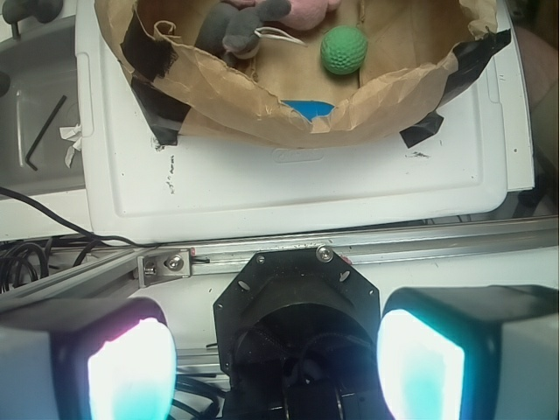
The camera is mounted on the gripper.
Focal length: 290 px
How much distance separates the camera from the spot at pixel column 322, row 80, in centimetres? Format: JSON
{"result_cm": 30.3}

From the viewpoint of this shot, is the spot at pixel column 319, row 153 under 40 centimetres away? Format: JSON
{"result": true}

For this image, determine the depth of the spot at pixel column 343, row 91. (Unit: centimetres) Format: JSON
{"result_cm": 30.2}

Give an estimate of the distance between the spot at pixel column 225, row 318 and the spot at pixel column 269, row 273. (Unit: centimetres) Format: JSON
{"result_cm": 7.0}

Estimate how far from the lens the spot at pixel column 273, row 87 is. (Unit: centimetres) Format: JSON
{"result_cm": 30.7}

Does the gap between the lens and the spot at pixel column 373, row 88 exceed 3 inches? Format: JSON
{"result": true}

